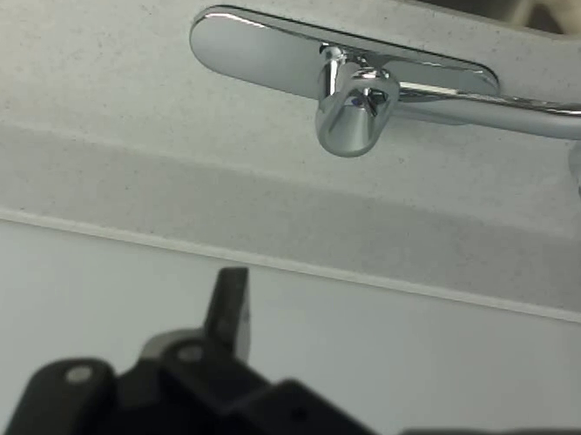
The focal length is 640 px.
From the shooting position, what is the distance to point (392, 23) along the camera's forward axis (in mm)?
489

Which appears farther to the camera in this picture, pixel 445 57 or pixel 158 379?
pixel 445 57

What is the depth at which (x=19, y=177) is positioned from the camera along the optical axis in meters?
0.550

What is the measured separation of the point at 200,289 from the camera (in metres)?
0.538

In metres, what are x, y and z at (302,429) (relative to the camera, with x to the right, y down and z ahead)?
(0.002, 0.029, 0.089)

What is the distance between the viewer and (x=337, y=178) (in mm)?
615

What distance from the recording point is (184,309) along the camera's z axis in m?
0.523

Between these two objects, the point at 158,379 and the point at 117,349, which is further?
the point at 117,349

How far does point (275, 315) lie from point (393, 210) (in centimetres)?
16.9

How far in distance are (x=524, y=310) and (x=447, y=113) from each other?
0.240 m

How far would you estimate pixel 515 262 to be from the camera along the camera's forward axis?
61.6 centimetres

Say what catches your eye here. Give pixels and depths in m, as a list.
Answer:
- nozzle (544, 119): 0.392 m
- backsplash (82, 162): 0.576 m

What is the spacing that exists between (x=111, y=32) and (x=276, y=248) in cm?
22.5

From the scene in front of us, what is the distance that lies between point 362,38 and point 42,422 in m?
0.445

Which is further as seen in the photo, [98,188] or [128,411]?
[98,188]

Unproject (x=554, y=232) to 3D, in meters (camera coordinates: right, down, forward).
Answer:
(0.270, 0.015, 0.653)

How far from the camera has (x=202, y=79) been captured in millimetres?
539

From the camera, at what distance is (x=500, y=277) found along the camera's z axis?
1.965ft
